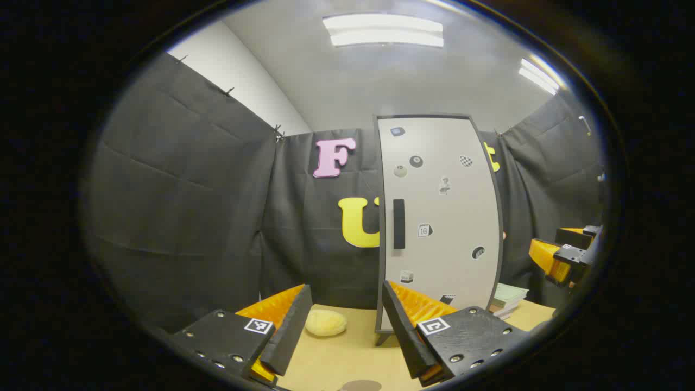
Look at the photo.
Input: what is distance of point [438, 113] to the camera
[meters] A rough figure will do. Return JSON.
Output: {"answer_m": 0.54}
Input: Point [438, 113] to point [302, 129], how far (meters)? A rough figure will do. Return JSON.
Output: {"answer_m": 2.55}
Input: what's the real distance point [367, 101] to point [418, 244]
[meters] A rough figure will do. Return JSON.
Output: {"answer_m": 2.56}
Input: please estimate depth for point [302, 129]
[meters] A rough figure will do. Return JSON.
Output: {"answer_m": 2.65}
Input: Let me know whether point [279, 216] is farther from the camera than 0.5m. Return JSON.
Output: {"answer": true}
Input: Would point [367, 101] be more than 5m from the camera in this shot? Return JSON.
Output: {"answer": false}
